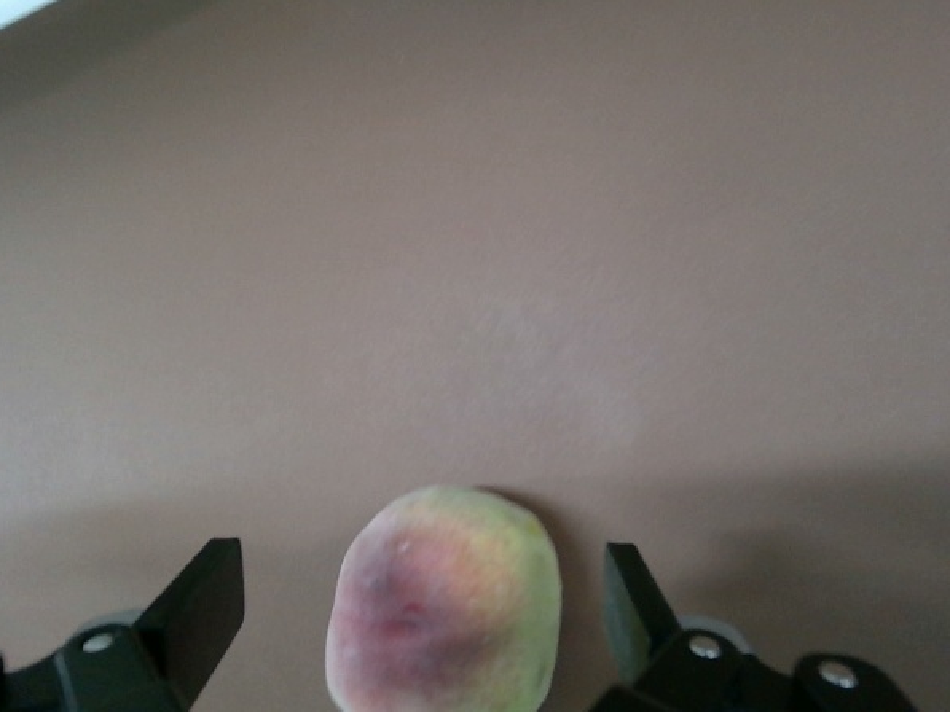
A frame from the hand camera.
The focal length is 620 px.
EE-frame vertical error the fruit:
1.7 centimeters down
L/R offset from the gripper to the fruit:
0.4 centimeters right
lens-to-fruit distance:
16.6 centimeters
